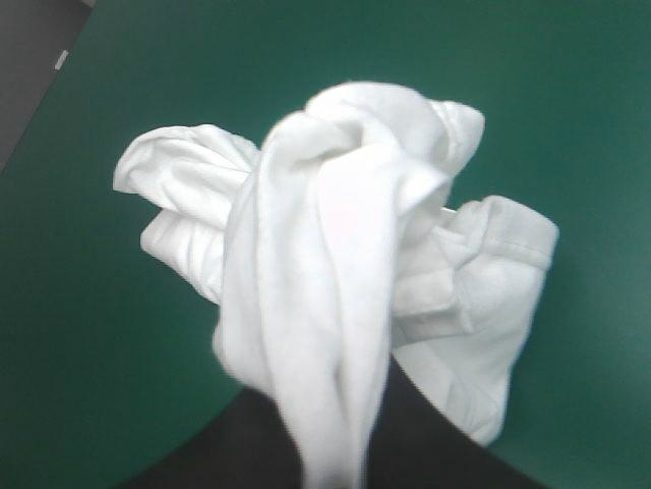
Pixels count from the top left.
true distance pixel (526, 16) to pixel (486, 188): 12.1 cm
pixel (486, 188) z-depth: 30.9 cm
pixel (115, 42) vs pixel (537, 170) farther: pixel (115, 42)
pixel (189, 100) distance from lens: 51.7 cm
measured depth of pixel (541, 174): 29.4 cm
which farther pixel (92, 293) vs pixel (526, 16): pixel (92, 293)
